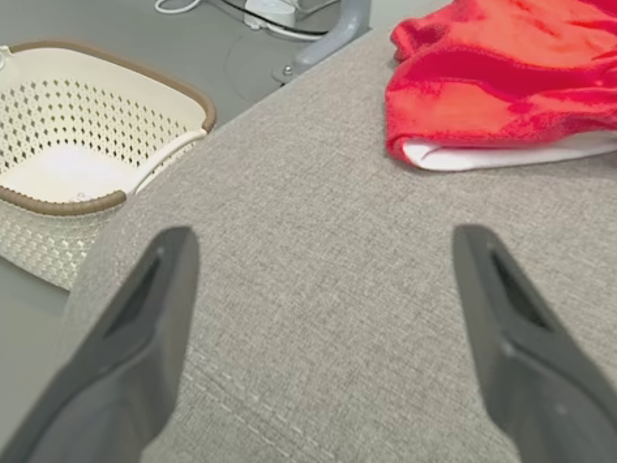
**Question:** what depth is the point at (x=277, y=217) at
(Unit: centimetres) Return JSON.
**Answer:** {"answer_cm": 26.4}

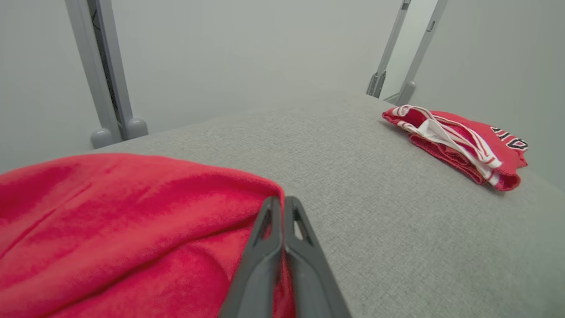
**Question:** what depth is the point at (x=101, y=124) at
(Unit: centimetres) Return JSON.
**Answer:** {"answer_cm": 50.0}

